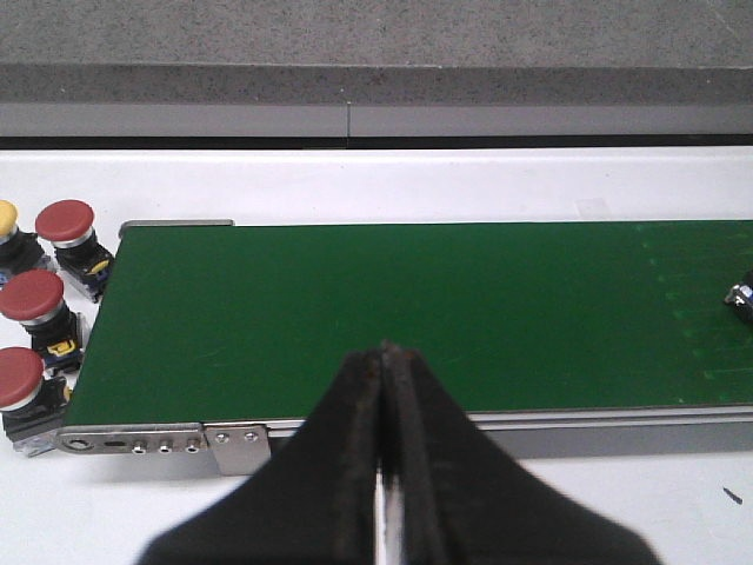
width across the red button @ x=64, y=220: 36 mm
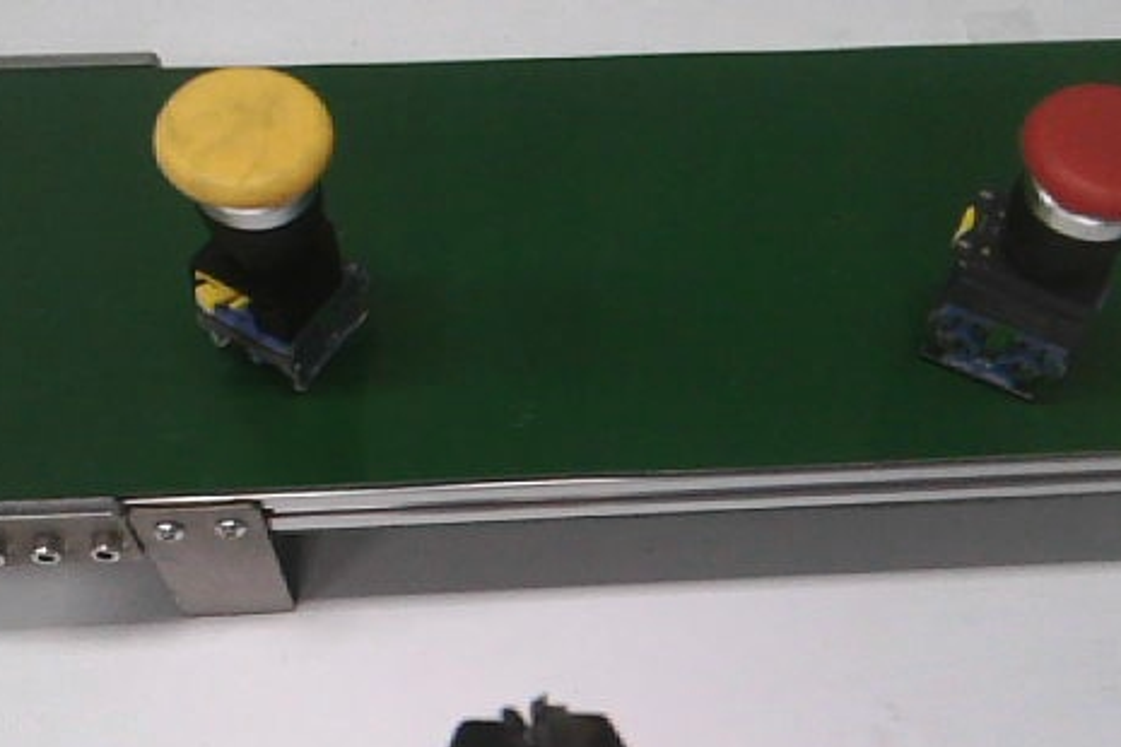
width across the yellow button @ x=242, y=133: 38 mm
